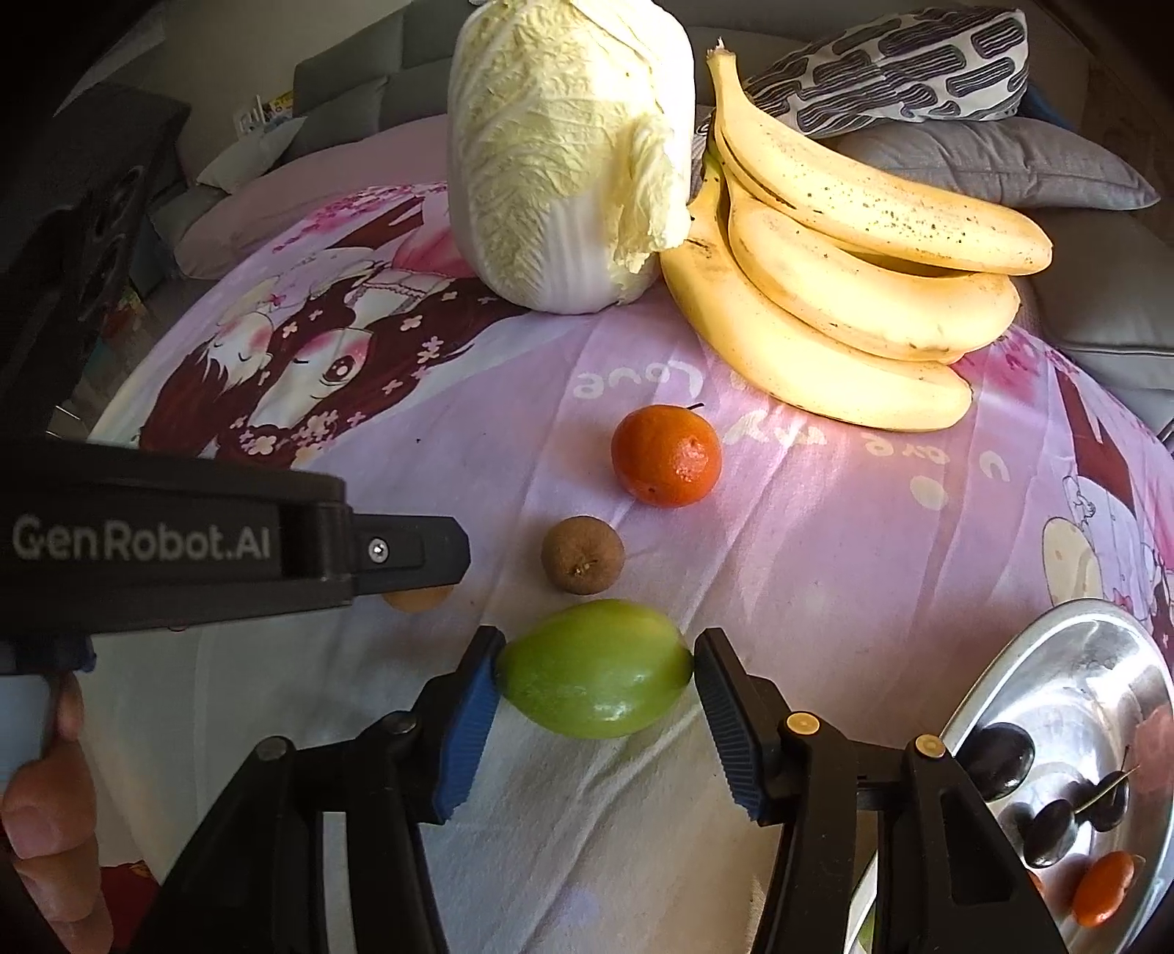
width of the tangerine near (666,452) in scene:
3.6 centimetres.
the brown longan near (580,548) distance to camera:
13.6 centimetres.
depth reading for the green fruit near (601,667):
9.6 centimetres.
